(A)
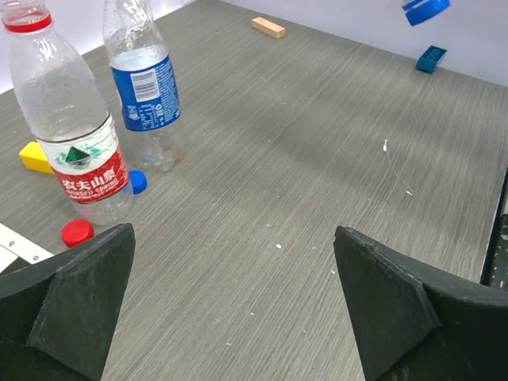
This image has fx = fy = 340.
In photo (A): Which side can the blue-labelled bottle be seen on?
left

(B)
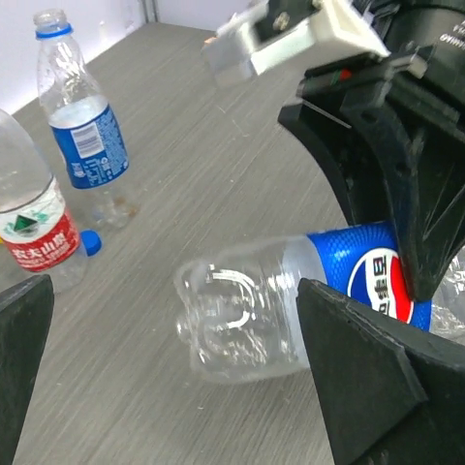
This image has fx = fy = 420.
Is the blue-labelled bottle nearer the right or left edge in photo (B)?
left

